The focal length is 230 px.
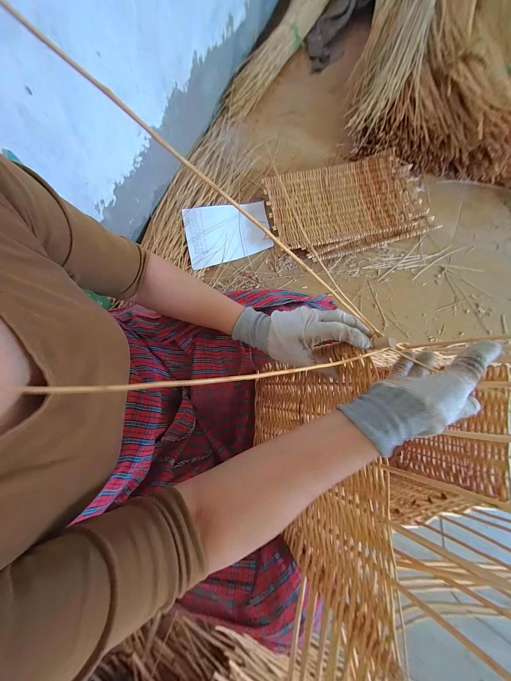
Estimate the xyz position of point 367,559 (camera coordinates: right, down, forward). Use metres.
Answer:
(0.132, 0.258, 0.270)

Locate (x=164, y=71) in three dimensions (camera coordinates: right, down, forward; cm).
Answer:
(-29.1, -86.0, 73.5)

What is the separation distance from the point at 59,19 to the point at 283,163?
813 mm

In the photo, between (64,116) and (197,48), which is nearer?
(64,116)

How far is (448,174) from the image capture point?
988mm

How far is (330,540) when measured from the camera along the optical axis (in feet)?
1.045

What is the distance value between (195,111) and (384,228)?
901 millimetres

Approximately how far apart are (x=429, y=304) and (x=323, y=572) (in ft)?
3.034

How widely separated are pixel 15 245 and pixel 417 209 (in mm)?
1203

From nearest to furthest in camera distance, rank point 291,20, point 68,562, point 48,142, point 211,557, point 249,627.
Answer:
point 68,562, point 211,557, point 249,627, point 48,142, point 291,20

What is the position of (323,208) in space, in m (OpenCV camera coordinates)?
(0.272, -0.529, 0.923)

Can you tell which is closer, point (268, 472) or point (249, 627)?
point (268, 472)

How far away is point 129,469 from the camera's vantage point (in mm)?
348

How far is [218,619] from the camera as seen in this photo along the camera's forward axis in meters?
0.314

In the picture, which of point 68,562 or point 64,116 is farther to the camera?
point 64,116

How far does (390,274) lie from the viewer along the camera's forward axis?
0.913 metres

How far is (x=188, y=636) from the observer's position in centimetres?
63.5

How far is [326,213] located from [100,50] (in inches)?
30.72

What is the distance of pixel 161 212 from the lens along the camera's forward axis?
0.948m

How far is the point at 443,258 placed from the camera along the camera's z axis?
2.998 ft

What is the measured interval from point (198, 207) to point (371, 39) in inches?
42.45

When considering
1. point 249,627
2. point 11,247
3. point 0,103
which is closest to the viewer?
point 11,247

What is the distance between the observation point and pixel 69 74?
517 mm
